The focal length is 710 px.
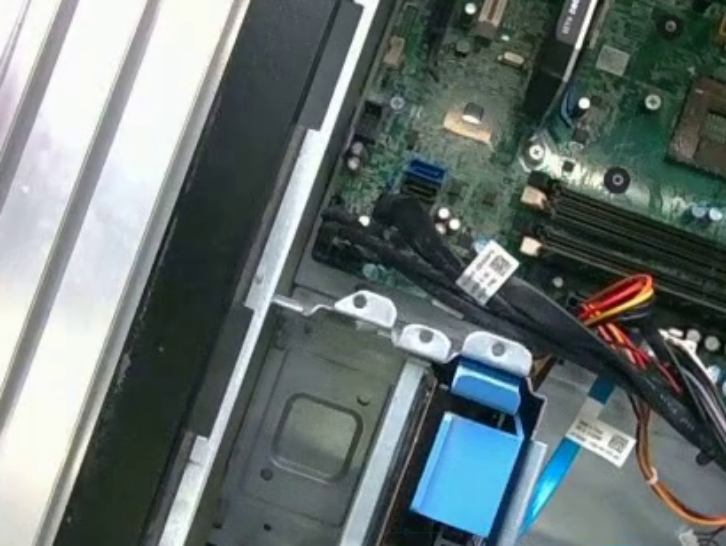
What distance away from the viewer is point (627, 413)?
30.4 centimetres

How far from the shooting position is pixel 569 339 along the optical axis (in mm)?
238

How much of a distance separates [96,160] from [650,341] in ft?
0.870

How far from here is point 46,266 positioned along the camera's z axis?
1.133ft

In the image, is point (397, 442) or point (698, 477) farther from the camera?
point (698, 477)

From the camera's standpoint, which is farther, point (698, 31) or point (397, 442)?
point (698, 31)

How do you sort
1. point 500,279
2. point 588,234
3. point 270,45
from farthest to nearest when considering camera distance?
point 588,234
point 500,279
point 270,45

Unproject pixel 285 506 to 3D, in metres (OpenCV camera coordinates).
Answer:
(-0.035, 0.108, 0.322)

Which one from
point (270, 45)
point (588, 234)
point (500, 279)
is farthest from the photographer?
point (588, 234)

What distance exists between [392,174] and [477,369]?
0.161 m

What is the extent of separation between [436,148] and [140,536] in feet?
0.704

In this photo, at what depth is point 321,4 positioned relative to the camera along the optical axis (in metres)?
0.164

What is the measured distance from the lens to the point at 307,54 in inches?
6.44

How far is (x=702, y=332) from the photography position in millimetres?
296

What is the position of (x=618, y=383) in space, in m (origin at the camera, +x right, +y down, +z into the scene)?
(0.093, 0.040, 0.248)

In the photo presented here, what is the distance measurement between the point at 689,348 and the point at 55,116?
309 millimetres

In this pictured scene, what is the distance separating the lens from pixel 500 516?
0.178m

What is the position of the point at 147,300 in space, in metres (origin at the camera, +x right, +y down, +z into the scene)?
(-0.048, 0.006, 0.161)

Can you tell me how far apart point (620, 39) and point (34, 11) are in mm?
280

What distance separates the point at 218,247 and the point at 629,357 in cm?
17.0

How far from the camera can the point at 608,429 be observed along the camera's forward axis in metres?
0.259

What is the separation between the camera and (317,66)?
16.7 cm

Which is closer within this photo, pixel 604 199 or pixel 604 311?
pixel 604 311
